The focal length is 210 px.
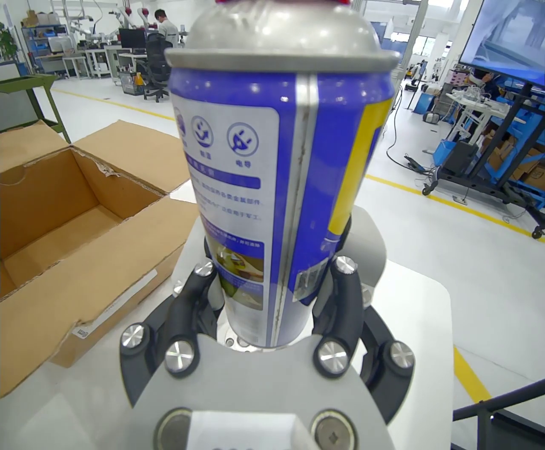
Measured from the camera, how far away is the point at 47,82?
48.35 inches

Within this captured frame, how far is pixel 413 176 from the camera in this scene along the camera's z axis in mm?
2077

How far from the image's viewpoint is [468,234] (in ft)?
4.727

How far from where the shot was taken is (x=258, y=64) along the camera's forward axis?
45 mm

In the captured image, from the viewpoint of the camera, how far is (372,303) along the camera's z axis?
0.360 meters

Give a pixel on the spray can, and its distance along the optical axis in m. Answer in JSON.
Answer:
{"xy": [281, 170], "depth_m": 0.055}

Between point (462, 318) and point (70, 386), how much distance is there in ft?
4.926

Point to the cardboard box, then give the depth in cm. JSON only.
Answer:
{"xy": [105, 255], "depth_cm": 22.3}

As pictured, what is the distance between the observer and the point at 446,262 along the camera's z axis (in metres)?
1.227

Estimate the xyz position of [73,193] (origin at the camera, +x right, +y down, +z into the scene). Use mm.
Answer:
(-441, -53, 457)

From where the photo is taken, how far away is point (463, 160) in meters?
1.656

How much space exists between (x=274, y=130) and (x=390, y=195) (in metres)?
2.076

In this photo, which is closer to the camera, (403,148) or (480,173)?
(480,173)

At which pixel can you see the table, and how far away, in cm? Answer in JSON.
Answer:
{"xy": [417, 307], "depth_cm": 35.6}

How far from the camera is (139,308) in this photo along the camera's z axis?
34.0 centimetres

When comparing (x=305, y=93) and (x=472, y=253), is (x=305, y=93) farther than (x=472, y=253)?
No

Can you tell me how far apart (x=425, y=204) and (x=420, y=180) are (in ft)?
1.567

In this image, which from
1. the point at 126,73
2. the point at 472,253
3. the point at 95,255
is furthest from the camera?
the point at 126,73

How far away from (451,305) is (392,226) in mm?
610

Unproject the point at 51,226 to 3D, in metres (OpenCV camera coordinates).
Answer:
(-0.476, 0.021, 0.434)
